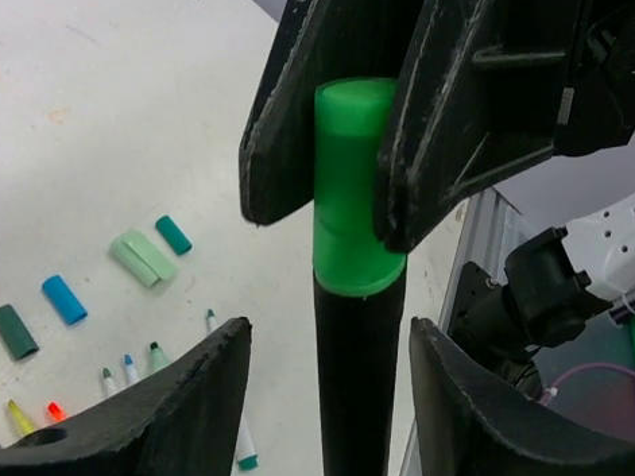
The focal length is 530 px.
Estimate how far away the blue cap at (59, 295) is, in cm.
32.6
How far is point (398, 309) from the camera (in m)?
0.10
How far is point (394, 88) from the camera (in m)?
0.08
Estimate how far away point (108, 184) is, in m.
0.39
